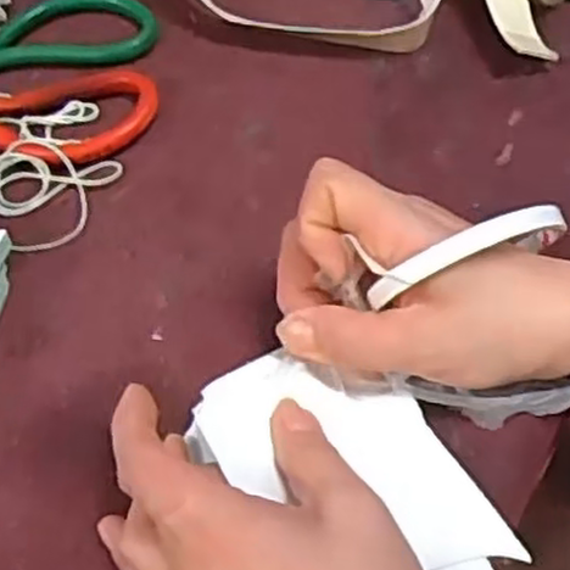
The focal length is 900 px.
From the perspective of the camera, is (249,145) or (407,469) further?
(249,145)

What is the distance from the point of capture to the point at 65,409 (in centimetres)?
37.3

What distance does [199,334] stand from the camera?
390mm

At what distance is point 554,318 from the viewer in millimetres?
322

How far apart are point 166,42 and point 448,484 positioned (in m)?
0.285

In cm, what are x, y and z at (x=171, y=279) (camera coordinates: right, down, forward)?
(-5.1, -0.2, 40.4)

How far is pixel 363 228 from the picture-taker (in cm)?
32.0

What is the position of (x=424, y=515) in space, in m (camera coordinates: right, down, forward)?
(0.052, 0.085, 0.328)

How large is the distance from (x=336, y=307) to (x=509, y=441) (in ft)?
0.290

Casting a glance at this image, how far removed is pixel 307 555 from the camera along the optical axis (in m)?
0.272

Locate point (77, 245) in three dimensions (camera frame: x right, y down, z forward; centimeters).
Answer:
(-9.6, -1.8, 42.1)

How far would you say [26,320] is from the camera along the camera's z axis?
40.1 centimetres

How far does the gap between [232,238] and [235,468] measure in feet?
0.425

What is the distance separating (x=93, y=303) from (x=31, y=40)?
0.589 feet

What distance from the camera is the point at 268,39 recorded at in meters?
0.478

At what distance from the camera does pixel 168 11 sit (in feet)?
1.644

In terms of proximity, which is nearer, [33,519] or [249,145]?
[33,519]

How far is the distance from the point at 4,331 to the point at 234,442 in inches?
5.29

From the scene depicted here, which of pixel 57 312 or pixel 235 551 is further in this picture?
pixel 57 312

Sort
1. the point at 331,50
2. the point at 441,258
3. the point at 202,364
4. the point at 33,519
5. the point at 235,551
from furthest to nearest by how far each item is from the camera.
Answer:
the point at 331,50 > the point at 202,364 > the point at 33,519 > the point at 441,258 > the point at 235,551

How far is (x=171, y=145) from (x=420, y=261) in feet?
0.594

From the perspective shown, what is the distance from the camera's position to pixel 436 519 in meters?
0.327

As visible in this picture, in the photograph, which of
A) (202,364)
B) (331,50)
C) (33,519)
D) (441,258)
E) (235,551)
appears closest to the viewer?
(235,551)
